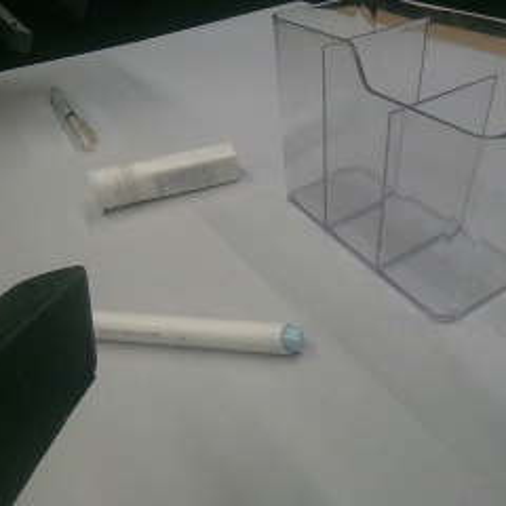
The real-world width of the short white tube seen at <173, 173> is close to 2.4 centimeters.
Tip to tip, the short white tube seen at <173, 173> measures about 8.6 centimeters.
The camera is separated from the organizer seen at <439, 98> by 17.7 centimeters.
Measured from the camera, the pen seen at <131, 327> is 19.4 centimeters away.
